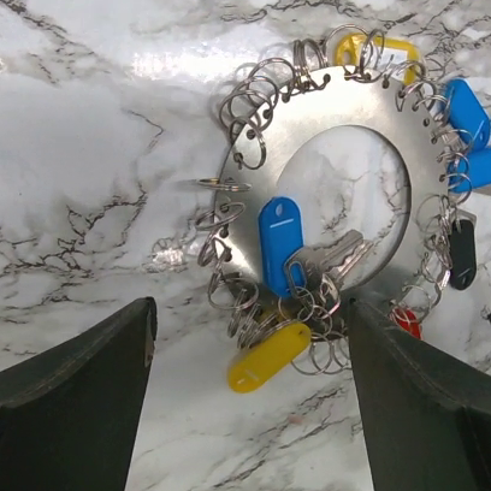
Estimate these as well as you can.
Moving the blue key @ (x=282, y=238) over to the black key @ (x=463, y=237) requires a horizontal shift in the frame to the right.
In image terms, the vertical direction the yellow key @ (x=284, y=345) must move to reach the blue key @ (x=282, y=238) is up.
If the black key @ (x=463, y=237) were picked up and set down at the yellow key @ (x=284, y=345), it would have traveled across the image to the left.
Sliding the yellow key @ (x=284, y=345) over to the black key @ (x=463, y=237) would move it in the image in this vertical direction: up.
